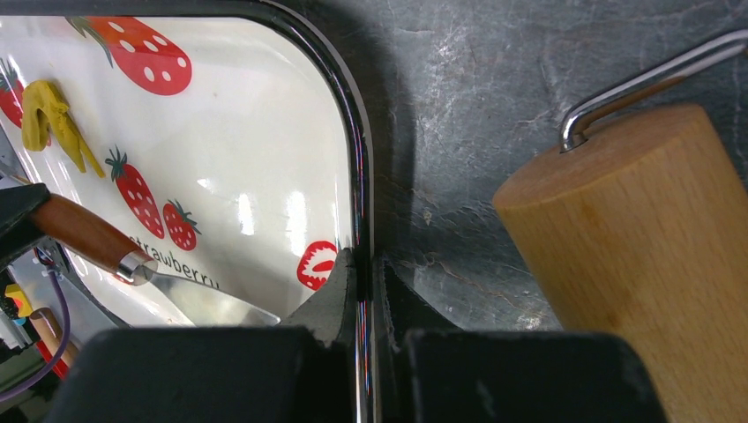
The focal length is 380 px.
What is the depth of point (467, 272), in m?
0.132
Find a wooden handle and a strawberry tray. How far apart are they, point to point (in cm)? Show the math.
Wooden handle: pixel (61, 218), depth ≈ 23.0 cm
Strawberry tray: pixel (216, 109), depth ≈ 16.5 cm
Gap in the image plane ≈ 13.1 cm
Depth gap = 23.0 − 16.5 = 6.5 cm
Straight-line distance = √(gap in the image plane² + depth gap²) = √(13.1² + 6.5²) = 14.6 cm
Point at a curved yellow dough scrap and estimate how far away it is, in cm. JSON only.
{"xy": [45, 106], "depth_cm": 24.6}
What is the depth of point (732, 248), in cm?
6.1
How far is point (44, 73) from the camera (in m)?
0.246
